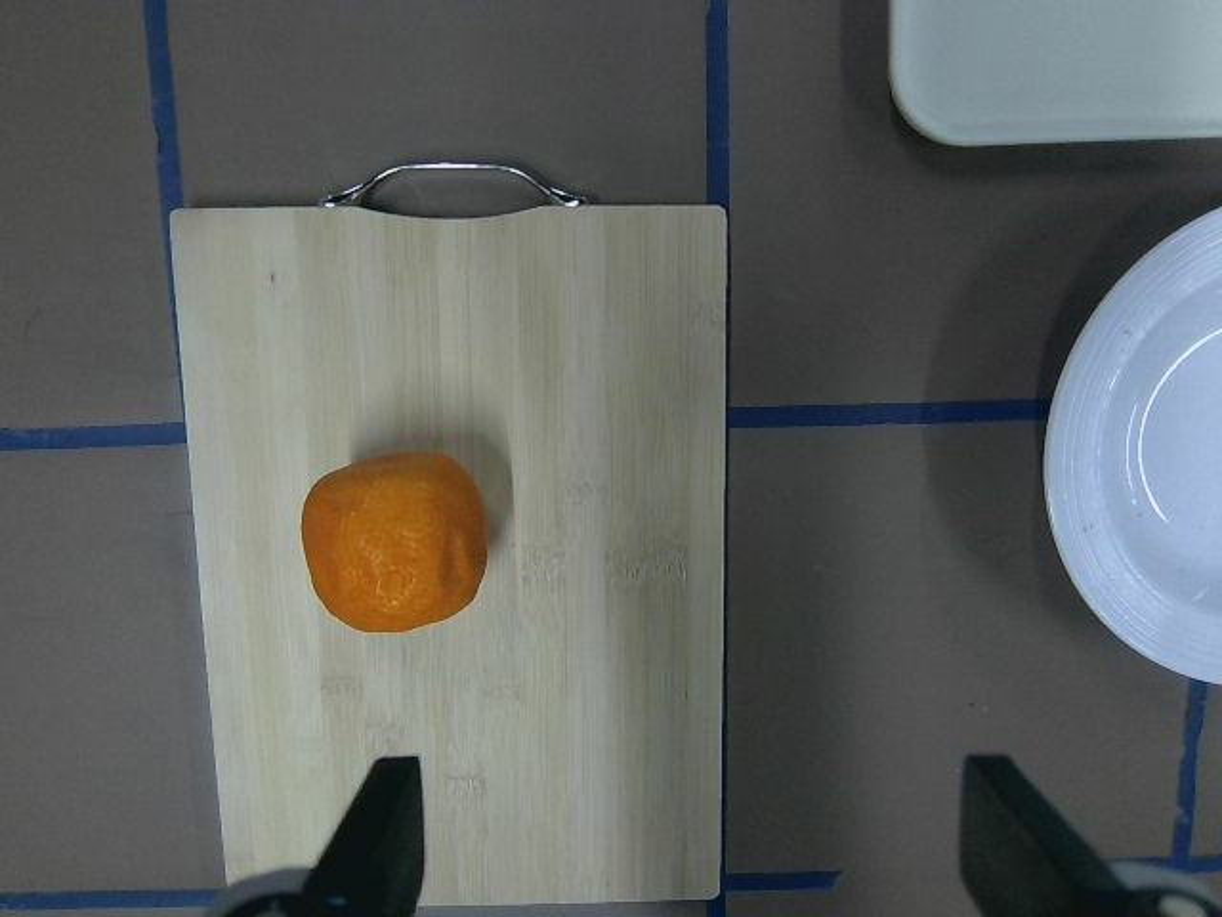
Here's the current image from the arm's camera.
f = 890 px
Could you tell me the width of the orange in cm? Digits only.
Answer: 7
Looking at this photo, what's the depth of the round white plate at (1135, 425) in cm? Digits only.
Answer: 40
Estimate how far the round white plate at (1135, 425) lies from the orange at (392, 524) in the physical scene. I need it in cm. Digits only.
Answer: 33
